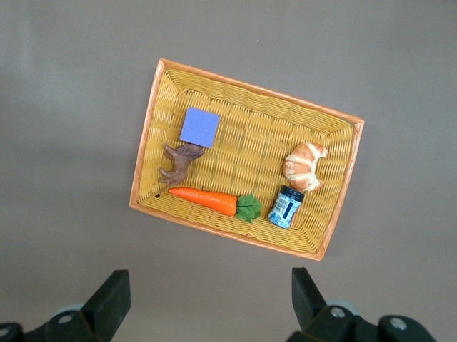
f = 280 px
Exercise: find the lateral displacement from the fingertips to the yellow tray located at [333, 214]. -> I need to move sideways to line up with the yellow tray located at [333, 214], and the move is 0.212 m to the right.
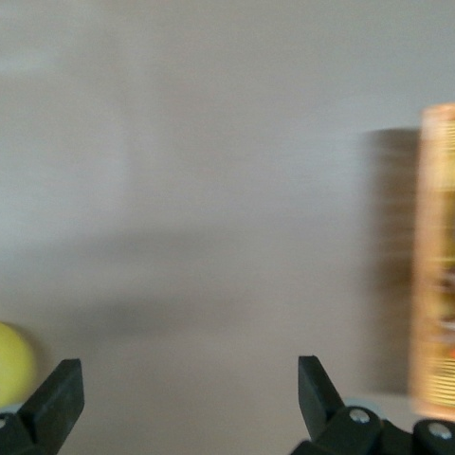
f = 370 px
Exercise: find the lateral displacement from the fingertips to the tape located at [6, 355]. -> I need to move sideways to line up with the tape located at [6, 355], and the move is 0.210 m to the left.
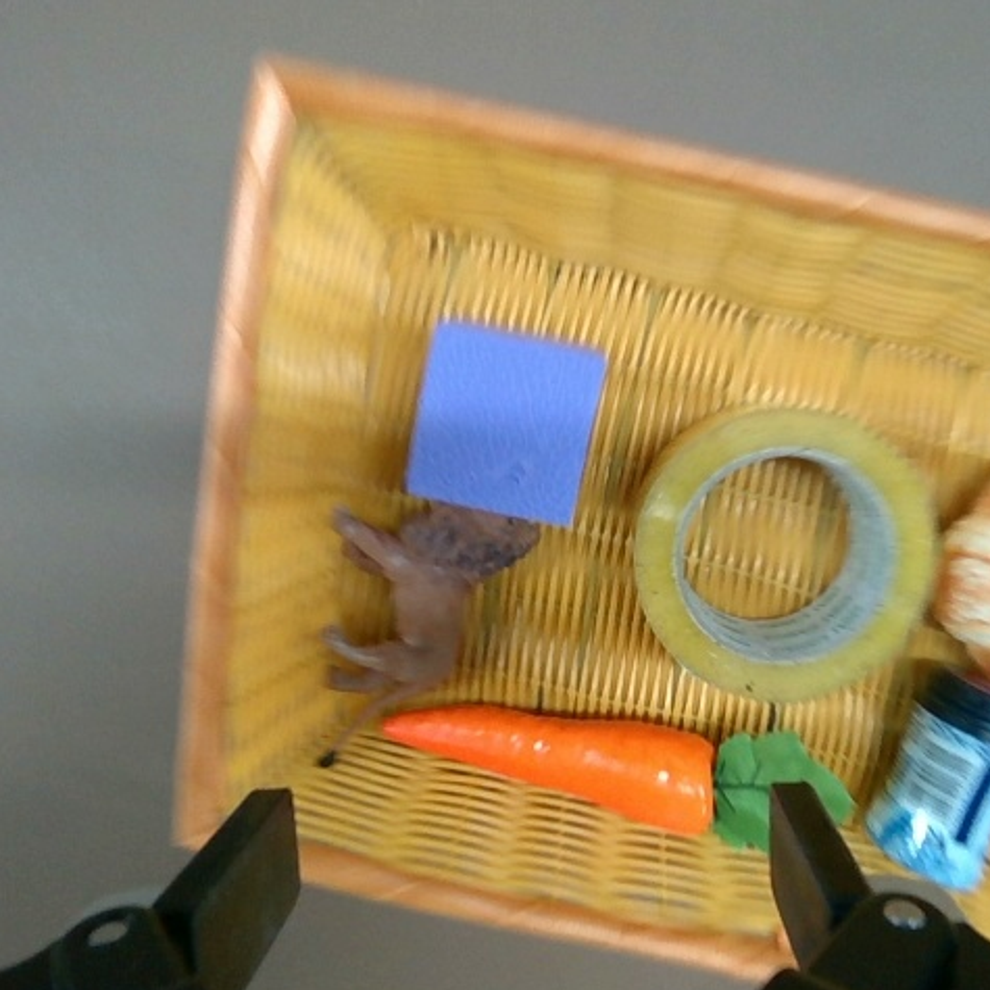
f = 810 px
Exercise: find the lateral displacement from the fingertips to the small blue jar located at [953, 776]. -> I need to move sideways to line up with the small blue jar located at [953, 776], and the move is 0.155 m to the right.
